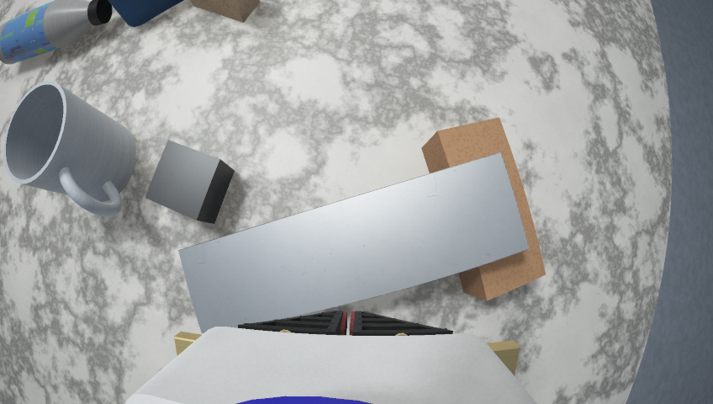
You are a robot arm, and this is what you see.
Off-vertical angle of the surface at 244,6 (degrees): 0°
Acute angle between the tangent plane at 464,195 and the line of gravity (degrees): 78°
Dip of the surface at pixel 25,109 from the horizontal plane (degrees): 90°
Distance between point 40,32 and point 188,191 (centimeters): 28.0 cm
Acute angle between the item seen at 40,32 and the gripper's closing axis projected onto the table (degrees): 1°
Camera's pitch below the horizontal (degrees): 82°
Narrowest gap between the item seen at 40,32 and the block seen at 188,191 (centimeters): 18.5 cm
